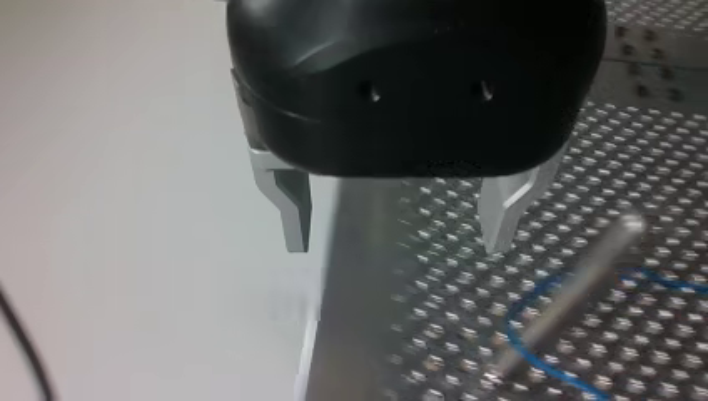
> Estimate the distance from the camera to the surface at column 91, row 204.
About 34.6cm.
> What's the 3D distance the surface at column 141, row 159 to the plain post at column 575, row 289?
About 30.6cm.
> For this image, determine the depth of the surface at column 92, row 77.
About 41.8cm.
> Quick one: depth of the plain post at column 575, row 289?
About 21.0cm.
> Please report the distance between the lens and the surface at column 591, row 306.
About 33.1cm.
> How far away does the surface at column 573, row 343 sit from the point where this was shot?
About 31.6cm.
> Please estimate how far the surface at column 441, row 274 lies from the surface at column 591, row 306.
About 9.9cm.
